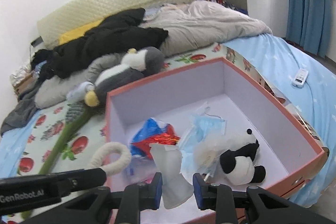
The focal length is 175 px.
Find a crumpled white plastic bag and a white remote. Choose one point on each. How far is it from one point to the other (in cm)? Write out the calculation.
Crumpled white plastic bag: pixel (170, 173), depth ≈ 15.8 cm
White remote: pixel (300, 77), depth ≈ 46.3 cm
Gap in the image plane ≈ 49.0 cm
Depth gap = 46.3 - 15.8 = 30.5 cm
Straight-line distance = √(gap in the image plane² + depth gap²) = √(49.0² + 30.5²) = 57.7 cm
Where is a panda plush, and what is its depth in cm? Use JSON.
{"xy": [240, 159], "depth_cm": 27.8}
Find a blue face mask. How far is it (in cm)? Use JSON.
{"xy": [206, 126], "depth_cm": 41.3}
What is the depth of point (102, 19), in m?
1.468
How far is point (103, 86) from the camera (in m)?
0.472
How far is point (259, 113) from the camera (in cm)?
34.1
